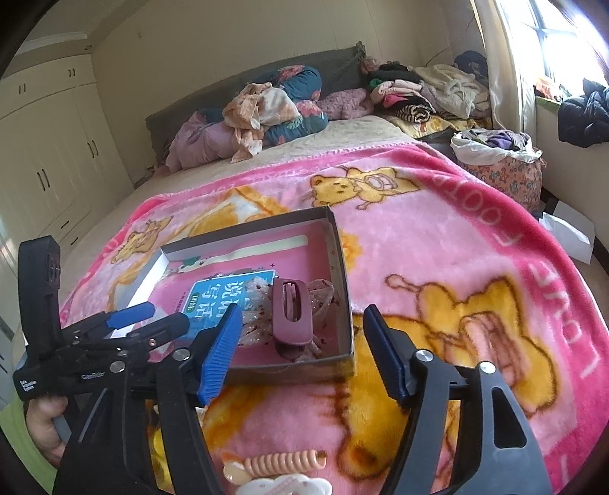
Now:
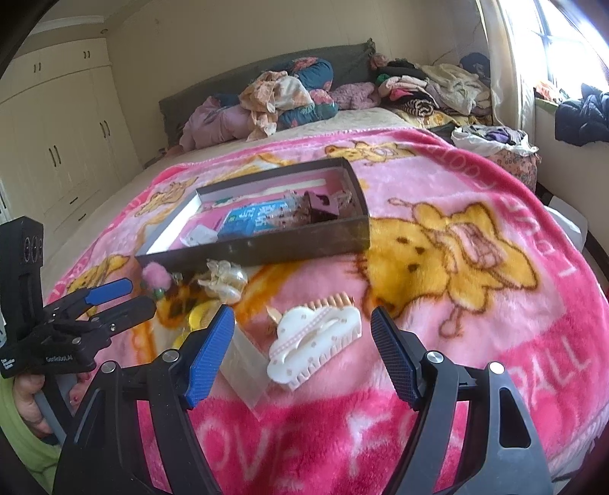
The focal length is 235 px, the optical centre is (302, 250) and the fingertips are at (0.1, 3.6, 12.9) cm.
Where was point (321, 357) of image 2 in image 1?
out of view
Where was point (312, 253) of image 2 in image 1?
[280, 382]
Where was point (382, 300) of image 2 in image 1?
[362, 451]
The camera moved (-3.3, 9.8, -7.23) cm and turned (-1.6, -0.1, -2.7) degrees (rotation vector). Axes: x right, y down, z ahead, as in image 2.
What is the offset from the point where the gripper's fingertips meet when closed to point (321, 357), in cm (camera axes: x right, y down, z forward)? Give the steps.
Match in image 1: out of view, so can't triangulate
Depth ≈ 14.6 cm
Right of the camera ≈ 1.3 cm
Down from the camera ≈ 7.2 cm
From the fingertips = (right, down, depth) - fingertips = (1.3, 7.2, 14.6) - (0.1, 3.6, 12.9) = (1.2, 3.6, 1.7) cm
Would closing now pinch that exact spot? no
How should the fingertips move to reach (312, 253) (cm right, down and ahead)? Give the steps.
Match in image 1: (280, 382)
Lens distortion: too large to triangulate
Depth ≈ 24.2 cm
Right of the camera = (x - centre x) * depth / focal length = (312 - 302) * 24.2 / 235 = 1.0 cm
Down from the camera = (y - centre y) * depth / focal length = (253 - 250) * 24.2 / 235 = 0.3 cm
From the fingertips = (right, down, depth) - fingertips = (1.0, 0.3, 24.2) - (0.1, 3.6, 12.9) = (0.9, -3.3, 11.3) cm
Would closing now pinch that exact spot? no
